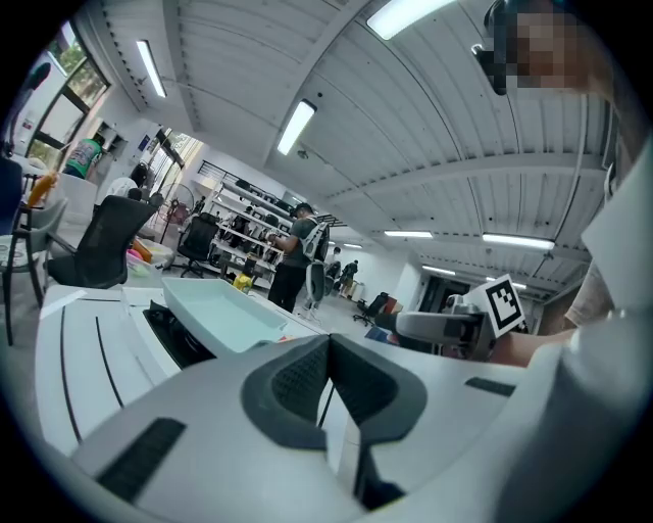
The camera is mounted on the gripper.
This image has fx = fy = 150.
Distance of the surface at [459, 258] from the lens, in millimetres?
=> Looks like 3884 millimetres.
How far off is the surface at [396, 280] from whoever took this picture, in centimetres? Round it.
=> Estimated at 449 centimetres.
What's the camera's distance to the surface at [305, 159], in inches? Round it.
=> 109 inches, roughly.
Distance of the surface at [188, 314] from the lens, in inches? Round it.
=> 6 inches, roughly.
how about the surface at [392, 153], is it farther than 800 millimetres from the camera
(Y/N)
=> Y
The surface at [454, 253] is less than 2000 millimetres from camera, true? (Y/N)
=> N
